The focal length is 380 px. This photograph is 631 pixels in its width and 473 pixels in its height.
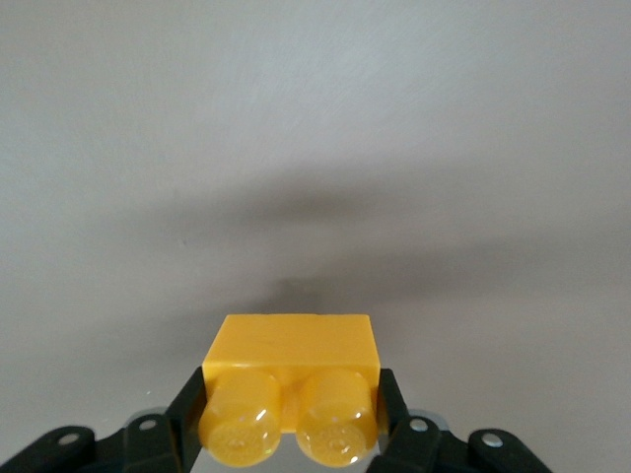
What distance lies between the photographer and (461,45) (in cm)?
21.0

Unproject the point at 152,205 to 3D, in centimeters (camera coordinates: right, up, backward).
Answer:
(-10.0, 2.1, -22.9)

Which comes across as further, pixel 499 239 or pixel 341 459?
pixel 499 239

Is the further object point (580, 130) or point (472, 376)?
point (472, 376)

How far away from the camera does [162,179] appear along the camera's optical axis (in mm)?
225

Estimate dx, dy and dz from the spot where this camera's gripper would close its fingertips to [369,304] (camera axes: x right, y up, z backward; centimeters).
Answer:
(4.3, 2.1, -8.5)

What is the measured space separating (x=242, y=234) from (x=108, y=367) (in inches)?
5.24

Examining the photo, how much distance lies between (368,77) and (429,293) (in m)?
0.14

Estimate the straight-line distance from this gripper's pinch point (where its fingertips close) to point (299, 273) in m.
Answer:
0.09

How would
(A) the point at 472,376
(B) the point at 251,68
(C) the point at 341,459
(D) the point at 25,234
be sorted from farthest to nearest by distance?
(A) the point at 472,376 → (D) the point at 25,234 → (B) the point at 251,68 → (C) the point at 341,459

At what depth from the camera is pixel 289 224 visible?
0.23 metres

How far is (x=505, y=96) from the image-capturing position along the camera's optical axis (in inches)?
8.56

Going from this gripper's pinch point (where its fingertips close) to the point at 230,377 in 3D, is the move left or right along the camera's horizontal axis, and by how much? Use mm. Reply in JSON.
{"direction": "left", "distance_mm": 20}

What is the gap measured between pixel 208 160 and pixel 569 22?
0.21 m

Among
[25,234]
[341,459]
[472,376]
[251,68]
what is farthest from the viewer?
[472,376]

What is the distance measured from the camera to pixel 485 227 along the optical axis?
23.7cm

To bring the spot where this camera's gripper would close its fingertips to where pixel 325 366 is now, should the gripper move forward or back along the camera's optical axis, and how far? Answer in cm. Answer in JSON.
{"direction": "back", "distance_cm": 3.3}

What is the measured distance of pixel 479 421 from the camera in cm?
27.5

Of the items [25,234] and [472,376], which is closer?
[25,234]

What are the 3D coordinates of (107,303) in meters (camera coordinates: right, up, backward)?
(-0.136, -0.040, -0.245)

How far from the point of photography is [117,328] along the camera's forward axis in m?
0.25

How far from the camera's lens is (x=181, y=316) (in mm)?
249

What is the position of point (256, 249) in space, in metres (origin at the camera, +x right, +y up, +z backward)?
(-0.038, -0.005, -0.238)

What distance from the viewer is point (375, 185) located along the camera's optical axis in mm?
229

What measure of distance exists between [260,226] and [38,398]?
200mm

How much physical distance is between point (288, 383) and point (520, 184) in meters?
0.19
